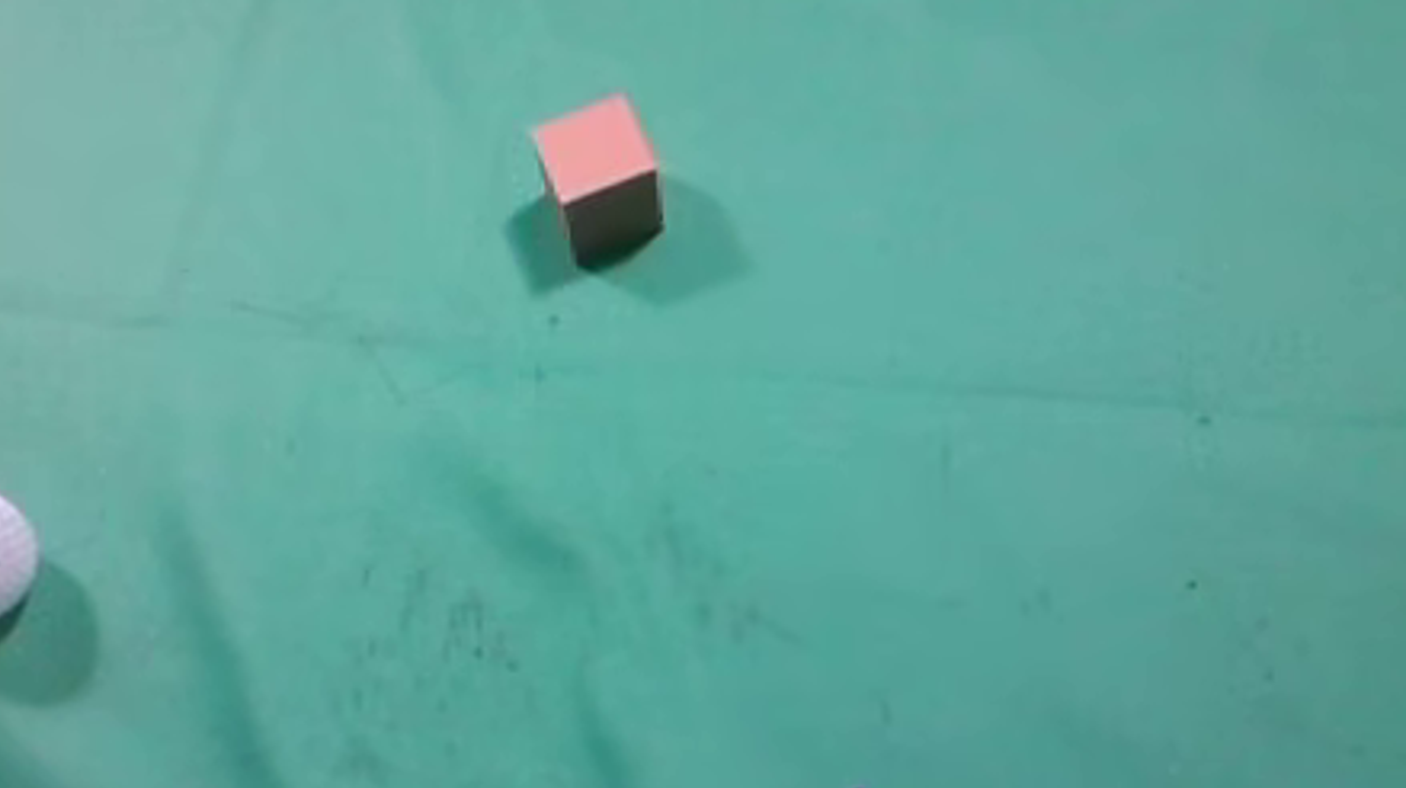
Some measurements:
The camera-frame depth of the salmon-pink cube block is 47.4 cm.
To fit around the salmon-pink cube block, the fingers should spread 3.1 cm.
